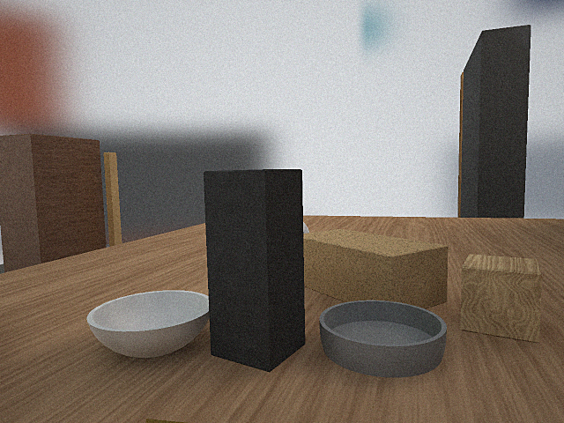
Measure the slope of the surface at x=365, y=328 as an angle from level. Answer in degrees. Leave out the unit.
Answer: 0
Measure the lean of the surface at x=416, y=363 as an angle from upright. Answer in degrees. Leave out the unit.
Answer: 7
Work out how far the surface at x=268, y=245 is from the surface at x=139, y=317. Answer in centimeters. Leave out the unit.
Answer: 13.3
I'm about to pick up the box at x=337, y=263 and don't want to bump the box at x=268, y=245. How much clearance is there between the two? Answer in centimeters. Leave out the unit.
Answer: 8.0
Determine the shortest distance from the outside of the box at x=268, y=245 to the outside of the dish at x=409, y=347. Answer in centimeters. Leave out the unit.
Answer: 1.0
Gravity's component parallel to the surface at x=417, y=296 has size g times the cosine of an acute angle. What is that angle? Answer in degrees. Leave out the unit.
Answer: 0
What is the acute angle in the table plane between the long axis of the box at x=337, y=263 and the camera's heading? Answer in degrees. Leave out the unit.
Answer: 33
